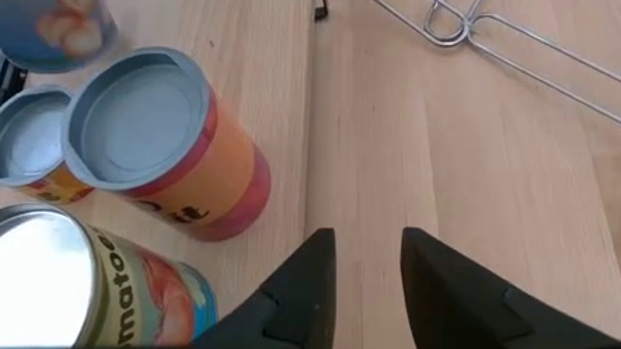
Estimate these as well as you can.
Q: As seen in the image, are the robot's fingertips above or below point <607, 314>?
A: The robot's fingertips appear above point <607, 314> in the image.
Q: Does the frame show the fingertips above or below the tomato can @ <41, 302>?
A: The fingertips appear above the tomato can @ <41, 302> in the frame.
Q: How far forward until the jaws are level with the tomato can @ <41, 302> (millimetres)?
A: That'd be 24mm.
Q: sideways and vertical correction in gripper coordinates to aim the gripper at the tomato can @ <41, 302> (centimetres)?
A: Shift 10.3cm to the left and 3.2cm down.
